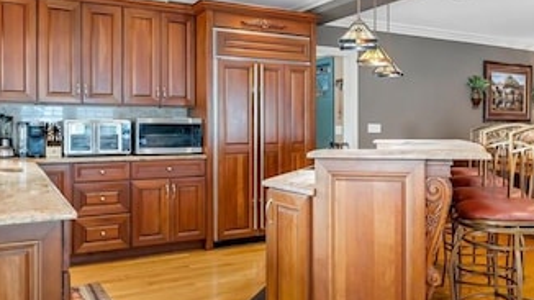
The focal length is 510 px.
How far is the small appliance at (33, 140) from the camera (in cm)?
421.1
